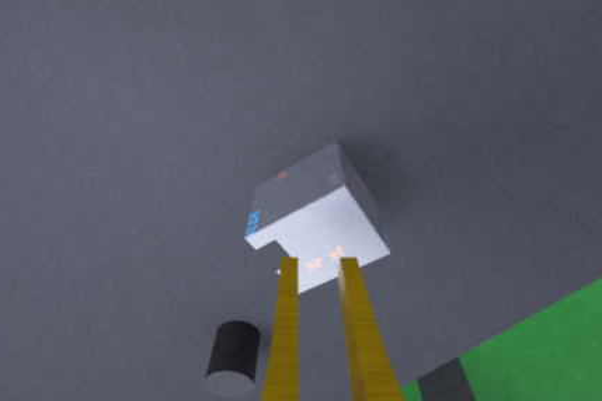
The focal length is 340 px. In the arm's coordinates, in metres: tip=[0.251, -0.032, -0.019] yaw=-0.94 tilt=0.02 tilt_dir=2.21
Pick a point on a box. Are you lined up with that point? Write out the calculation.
Box: pixel (316, 218)
Spot straight below the gripper: (315, 212)
Offset right in the picture ~ 0.000 m
Offset up in the picture ~ -0.004 m
Picture right, in the arm's axes = (cos(yaw), sin(yaw)) = (cos(-0.94), sin(-0.94)) = (0.590, -0.808)
Picture up, in the arm's axes = (-sin(yaw), cos(yaw)) = (0.808, 0.590)
Move = offset right * picture right + offset up * picture up = 0.000 * (0.590, -0.808) + (-0.004) * (0.808, 0.590) = (-0.003, -0.002) m
Target = tip + move = (0.251, -0.032) + (-0.003, -0.002) = (0.248, -0.034) m
Distance to move = sqrt((-0.003)**2 + (-0.002)**2) = 0.004 m
Lined up (within 0.02 m)? 0.004 < 0.02, so yes
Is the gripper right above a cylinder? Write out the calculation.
Cylinder: pixel (233, 359)
Spot straight below the gripper: (315, 212)
Offset right in the picture ~ -0.065 m
Offset up in the picture ~ -0.172 m
Picture right, in the arm's axes = (cos(yaw), sin(yaw)) = (cos(-0.94), sin(-0.94)) = (0.590, -0.808)
Picture up, in the arm's axes = (-sin(yaw), cos(yaw)) = (0.808, 0.590)
Move = offset right * picture right + offset up * picture up = -0.065 * (0.590, -0.808) + (-0.172) * (0.808, 0.590) = (-0.177, -0.049) m
Target = tip + move = (0.251, -0.032) + (-0.177, -0.049) = (0.074, -0.081) m
Distance to move = sqrt((-0.177)**2 + (-0.049)**2) = 0.184 m
Lined up (within 0.02 m)? 0.184 >= 0.02, so no
